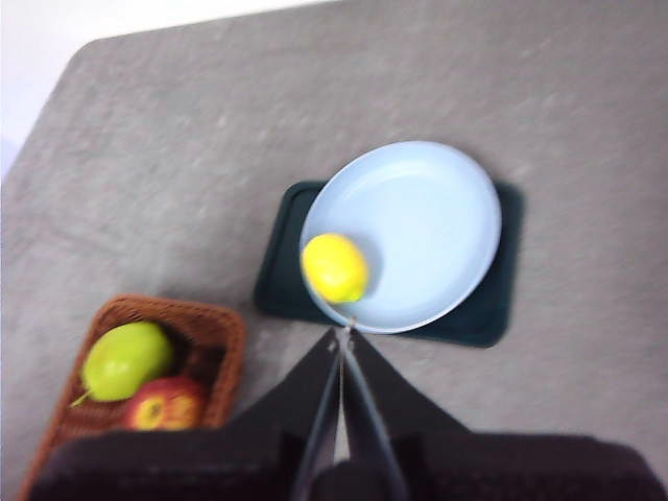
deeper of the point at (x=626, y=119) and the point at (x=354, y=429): the point at (x=626, y=119)
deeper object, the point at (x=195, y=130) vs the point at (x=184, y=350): the point at (x=195, y=130)
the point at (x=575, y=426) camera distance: 0.371 m
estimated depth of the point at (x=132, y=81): 0.783 m
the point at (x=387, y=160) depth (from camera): 0.502 m
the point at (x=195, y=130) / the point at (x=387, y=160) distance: 0.321 m
